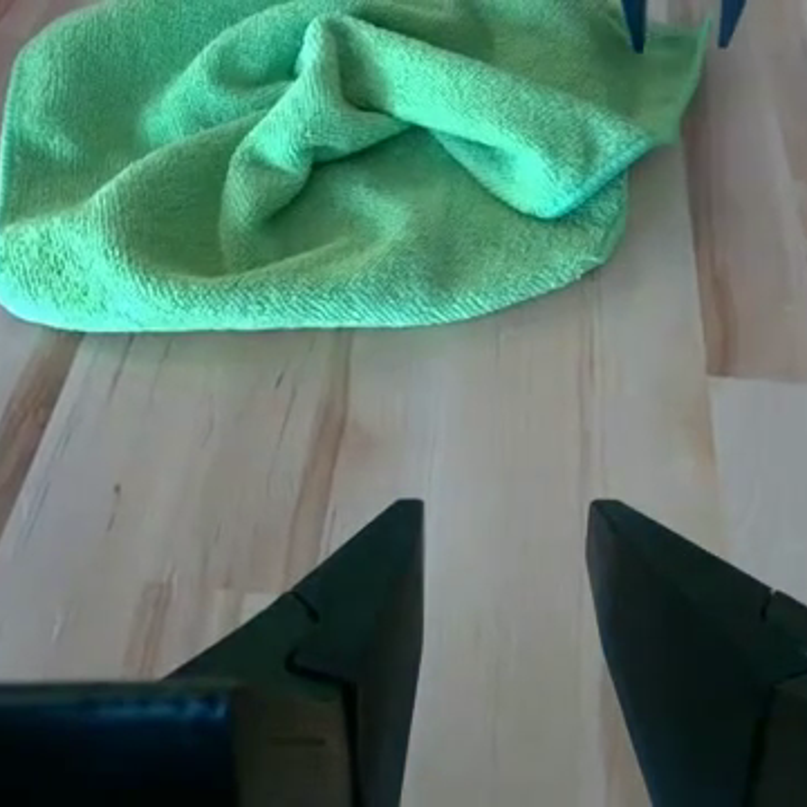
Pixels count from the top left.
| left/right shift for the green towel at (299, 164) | 6.9 centimetres left |
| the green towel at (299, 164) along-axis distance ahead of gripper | 19.5 centimetres |
